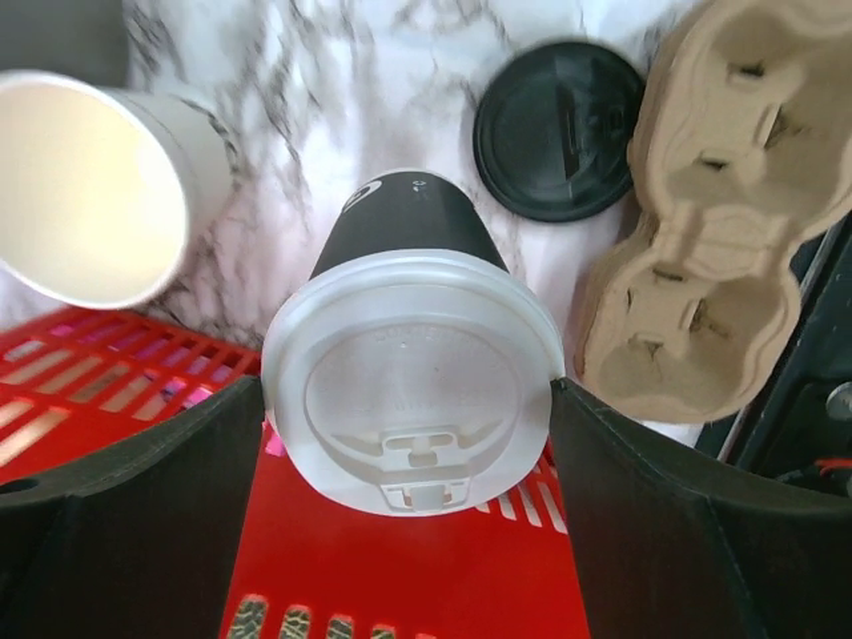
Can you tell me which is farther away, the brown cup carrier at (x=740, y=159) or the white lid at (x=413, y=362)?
brown cup carrier

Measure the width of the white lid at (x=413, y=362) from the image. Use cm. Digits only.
8.1

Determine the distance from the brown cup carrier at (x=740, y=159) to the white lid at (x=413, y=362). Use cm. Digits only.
23.8

